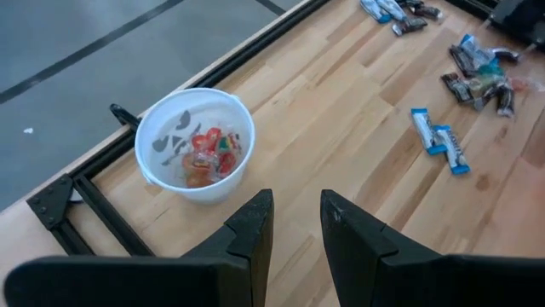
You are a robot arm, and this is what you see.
The side offset from the fingertips to the white basket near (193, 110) works out to 129 mm left.
Depth-wise, along the approach, the white basket lies in front of the fingers by 305 mm.
